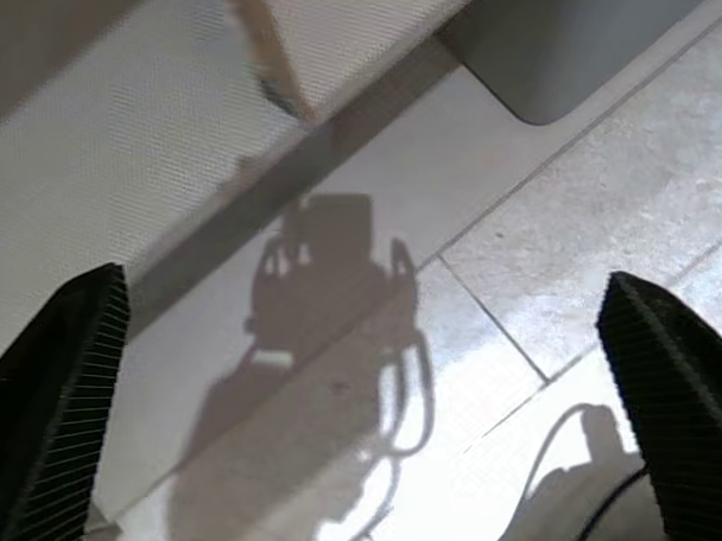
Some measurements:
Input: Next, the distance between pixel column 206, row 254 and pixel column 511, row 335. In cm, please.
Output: 25.3 centimeters
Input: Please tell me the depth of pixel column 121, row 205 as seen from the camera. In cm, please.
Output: 23.0 centimeters
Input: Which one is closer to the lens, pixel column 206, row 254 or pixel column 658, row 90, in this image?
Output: pixel column 206, row 254
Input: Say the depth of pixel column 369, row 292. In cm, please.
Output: 61.1 centimeters
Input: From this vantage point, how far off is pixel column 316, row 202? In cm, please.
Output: 61.6 centimeters
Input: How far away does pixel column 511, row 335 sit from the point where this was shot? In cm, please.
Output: 63.2 centimeters
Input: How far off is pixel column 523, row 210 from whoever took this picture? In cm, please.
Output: 65.0 centimeters
